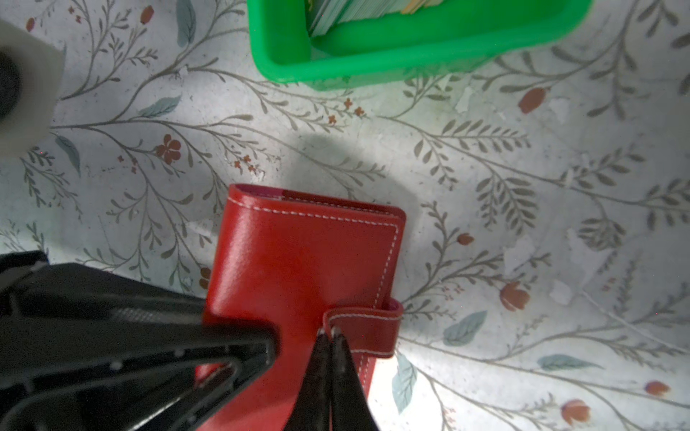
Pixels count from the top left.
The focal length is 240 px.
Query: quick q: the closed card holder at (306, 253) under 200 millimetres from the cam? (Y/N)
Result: Y
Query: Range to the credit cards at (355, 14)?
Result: about 102 millimetres
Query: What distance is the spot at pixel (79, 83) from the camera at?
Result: about 142 millimetres
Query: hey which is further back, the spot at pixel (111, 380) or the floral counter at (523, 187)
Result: the floral counter at (523, 187)
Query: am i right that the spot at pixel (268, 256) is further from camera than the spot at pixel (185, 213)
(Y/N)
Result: N
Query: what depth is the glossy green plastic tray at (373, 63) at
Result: about 73 millimetres
